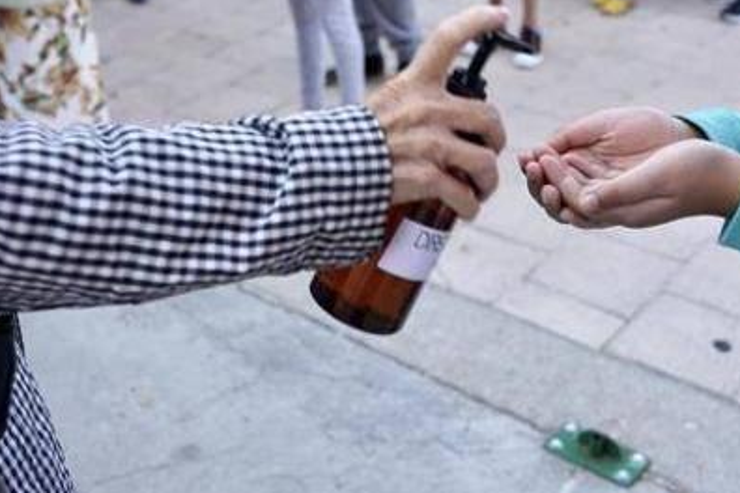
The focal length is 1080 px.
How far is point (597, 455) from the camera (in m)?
2.580
